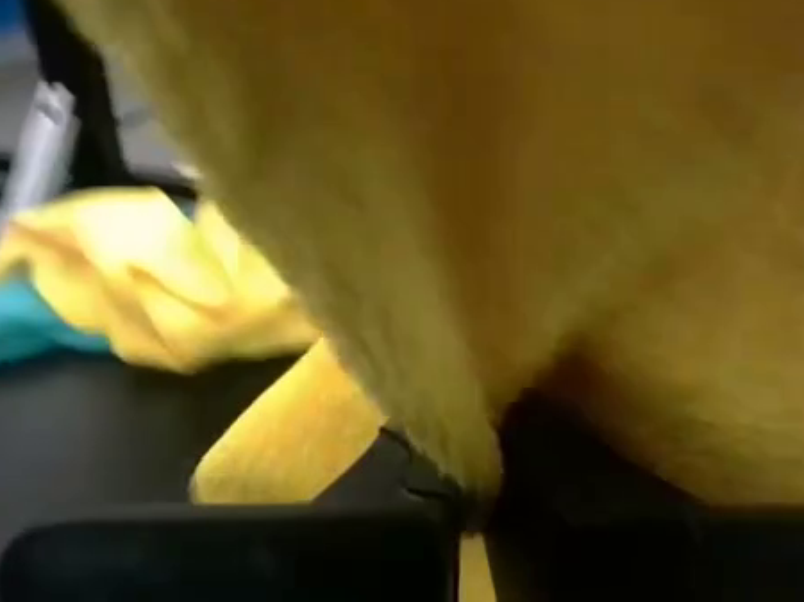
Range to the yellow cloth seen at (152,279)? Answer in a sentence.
In camera coordinates, the yellow cloth seen at (152,279) has a depth of 11.2 in.
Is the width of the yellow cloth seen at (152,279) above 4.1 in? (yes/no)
no
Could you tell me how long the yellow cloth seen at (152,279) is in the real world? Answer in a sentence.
The span of the yellow cloth seen at (152,279) along its longest direction is 7.2 in.
